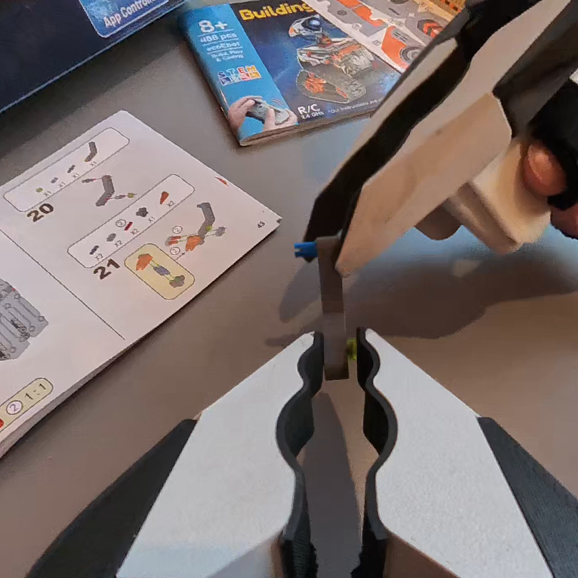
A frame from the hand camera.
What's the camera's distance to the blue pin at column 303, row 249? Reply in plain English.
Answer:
The camera sees the blue pin at column 303, row 249 at a depth of 175 millimetres.
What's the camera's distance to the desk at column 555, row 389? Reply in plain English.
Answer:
The camera sees the desk at column 555, row 389 at a depth of 183 millimetres.
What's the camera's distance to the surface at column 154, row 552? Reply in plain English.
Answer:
The camera sees the surface at column 154, row 552 at a depth of 64 millimetres.
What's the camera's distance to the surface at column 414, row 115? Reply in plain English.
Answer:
The camera sees the surface at column 414, row 115 at a depth of 179 millimetres.
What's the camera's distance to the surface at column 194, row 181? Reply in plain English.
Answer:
The camera sees the surface at column 194, row 181 at a depth of 264 millimetres.
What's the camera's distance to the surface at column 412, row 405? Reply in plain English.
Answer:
The camera sees the surface at column 412, row 405 at a depth of 93 millimetres.
